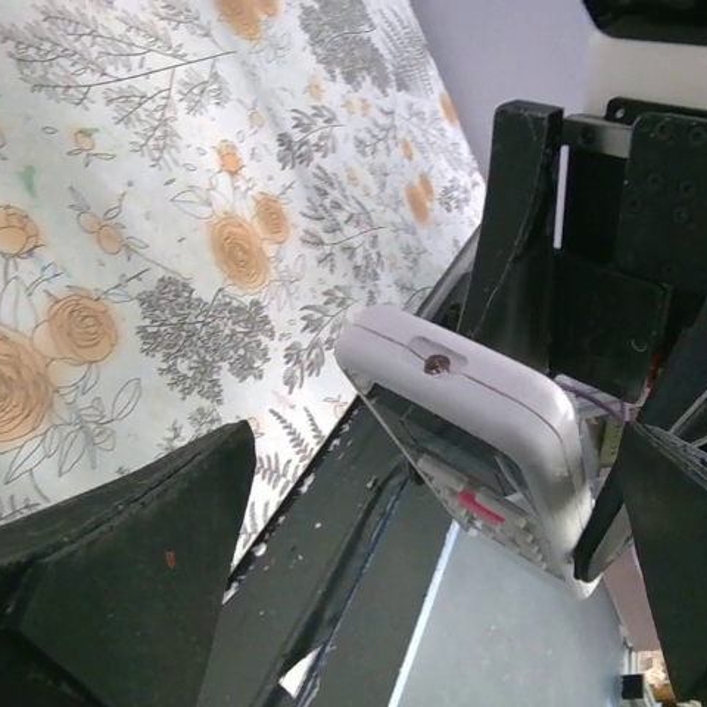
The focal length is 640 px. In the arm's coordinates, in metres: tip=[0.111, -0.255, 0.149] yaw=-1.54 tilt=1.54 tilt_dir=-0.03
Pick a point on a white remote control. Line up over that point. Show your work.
White remote control: pixel (479, 419)
Where the gripper would land: (56, 539)
Offset right in the picture ≈ -0.023 m, ignoring height (the point only appears right of the landing spot because of the viewpoint)
Offset up in the picture ≈ -0.012 m, ignoring height (the point only appears above the landing spot because of the viewpoint)
Picture right, in the arm's axes = (cos(yaw), sin(yaw)) = (cos(-1.54), sin(-1.54)) = (0.031, -1.000)
Picture up, in the arm's axes = (-sin(yaw), cos(yaw)) = (1.000, 0.031)
Move = offset right × picture right + offset up × picture up = -0.023 × (0.031, -1.000) + (-0.012) × (1.000, 0.031) = (-0.013, 0.023) m
Goal = tip + move = (0.111, -0.255) + (-0.013, 0.023) = (0.098, -0.232) m
Length of the move = √((-0.013)² + 0.023²) = 0.026 m
Lined up already (within 0.02 m)? 0.026 ≥ 0.02, so no
